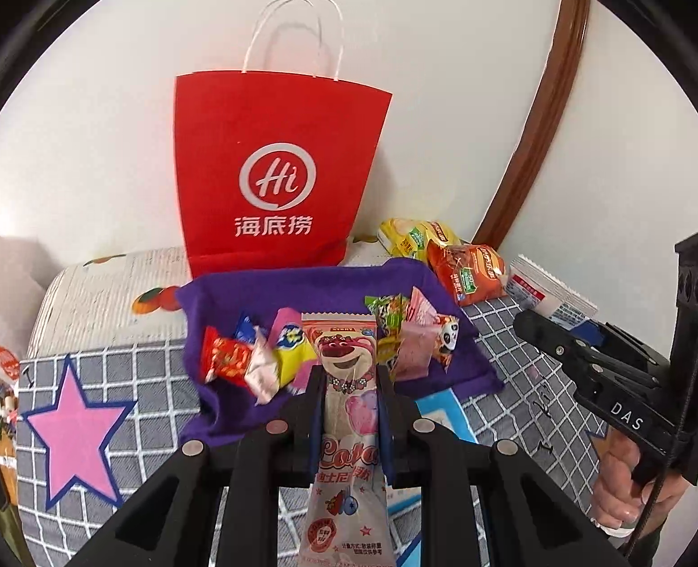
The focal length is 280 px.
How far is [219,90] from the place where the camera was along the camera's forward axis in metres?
0.187

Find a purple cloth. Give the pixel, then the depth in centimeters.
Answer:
[335,284], 37.2 centimeters

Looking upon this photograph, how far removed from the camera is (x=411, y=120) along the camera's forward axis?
410 millimetres

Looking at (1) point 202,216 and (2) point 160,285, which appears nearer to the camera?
(1) point 202,216

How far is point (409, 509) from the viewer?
19.0 centimetres

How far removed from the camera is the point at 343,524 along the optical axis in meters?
0.062

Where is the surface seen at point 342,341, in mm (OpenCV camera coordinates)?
(-3, 25, 119)

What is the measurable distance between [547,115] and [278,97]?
624 millimetres

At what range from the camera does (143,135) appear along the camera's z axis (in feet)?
0.835

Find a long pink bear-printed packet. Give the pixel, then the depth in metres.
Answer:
(349, 441), 0.082 metres

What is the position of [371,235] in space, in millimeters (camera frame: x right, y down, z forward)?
(44, -94, 537)

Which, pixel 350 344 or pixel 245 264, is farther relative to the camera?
pixel 245 264

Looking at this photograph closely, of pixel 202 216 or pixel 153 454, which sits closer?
pixel 153 454

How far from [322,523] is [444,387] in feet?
0.920

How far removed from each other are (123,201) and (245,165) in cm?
23.3

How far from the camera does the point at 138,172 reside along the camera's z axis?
0.285m

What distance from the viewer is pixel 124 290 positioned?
296 mm

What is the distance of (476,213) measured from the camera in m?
0.651

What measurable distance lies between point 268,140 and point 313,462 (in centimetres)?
27.4
